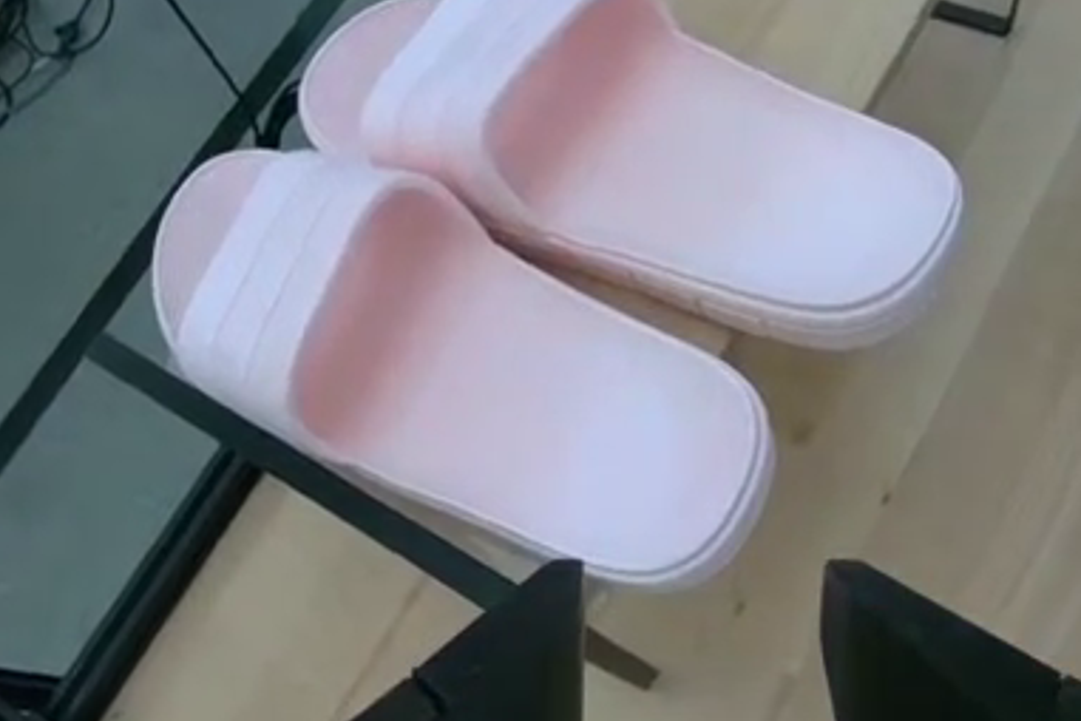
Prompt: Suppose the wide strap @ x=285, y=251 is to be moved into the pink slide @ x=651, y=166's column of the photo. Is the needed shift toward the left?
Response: no

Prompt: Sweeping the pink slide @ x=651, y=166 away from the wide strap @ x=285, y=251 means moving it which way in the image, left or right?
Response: right

